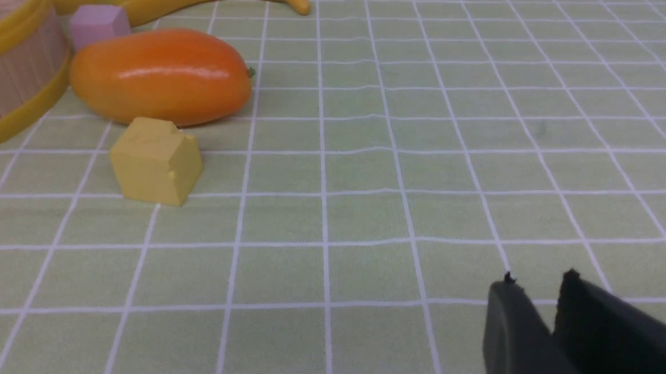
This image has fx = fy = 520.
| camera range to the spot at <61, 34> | 38.5 cm. |
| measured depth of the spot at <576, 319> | 9.8 cm. |
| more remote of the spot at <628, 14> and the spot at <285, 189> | The spot at <628, 14>. |
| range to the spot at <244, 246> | 27.6 cm. |
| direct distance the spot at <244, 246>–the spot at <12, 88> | 19.2 cm. |
